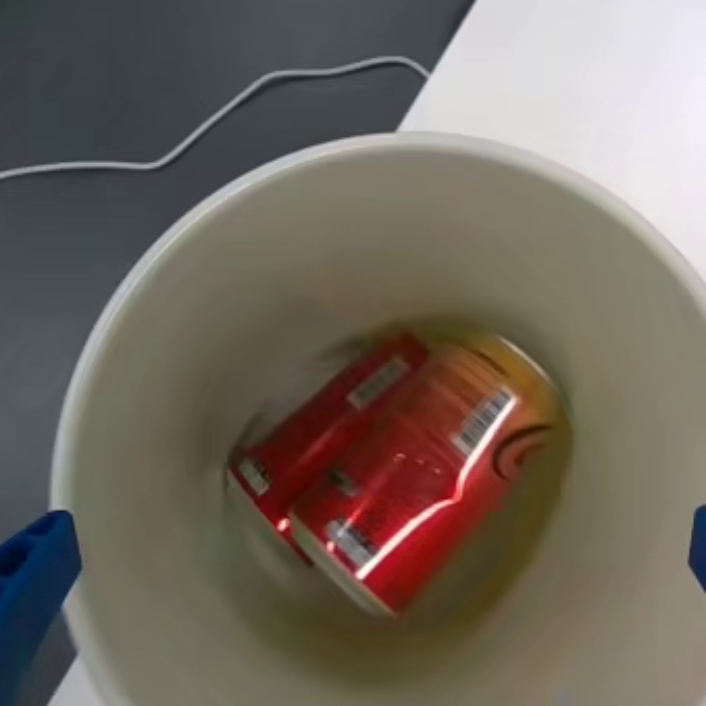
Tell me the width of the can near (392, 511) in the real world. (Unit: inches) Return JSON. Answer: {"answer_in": 2.4}
